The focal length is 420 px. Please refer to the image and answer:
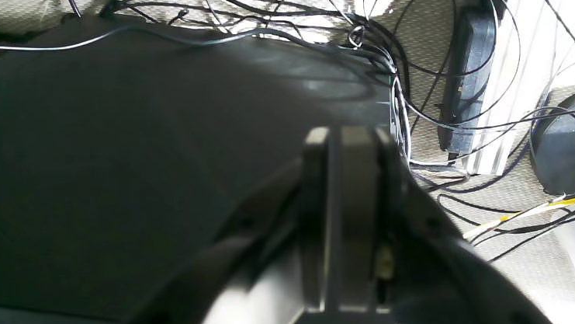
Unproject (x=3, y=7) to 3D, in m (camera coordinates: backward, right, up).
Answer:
(-0.732, -0.436, 0.239)

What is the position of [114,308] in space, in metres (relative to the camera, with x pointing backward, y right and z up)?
(-0.265, -0.102, -0.088)

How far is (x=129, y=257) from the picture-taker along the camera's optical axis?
29.7cm

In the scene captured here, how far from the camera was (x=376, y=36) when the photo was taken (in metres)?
0.628

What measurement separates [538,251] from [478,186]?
22.0 cm

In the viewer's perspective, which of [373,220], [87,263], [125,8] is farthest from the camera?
[125,8]

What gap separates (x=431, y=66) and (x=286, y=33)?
0.732 ft

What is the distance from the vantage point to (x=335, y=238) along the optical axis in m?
0.096

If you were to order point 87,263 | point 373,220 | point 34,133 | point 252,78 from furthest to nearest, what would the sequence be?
point 252,78, point 34,133, point 87,263, point 373,220

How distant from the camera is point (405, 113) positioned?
640 millimetres

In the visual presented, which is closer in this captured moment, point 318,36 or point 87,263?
point 87,263

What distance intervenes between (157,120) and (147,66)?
128mm

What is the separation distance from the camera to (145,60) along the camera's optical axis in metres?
0.541

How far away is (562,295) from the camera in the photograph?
32.29 inches

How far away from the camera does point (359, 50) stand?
24.44 inches

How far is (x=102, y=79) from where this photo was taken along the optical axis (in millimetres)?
492

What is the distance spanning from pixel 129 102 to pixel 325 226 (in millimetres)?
402

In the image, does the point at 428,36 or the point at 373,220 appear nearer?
the point at 373,220

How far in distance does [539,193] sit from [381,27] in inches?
16.45

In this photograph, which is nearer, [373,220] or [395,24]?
[373,220]

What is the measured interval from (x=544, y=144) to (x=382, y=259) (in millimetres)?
705

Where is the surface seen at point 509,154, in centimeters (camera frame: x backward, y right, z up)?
(-68.8, 38.6, 1.4)

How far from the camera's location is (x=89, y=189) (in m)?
0.347
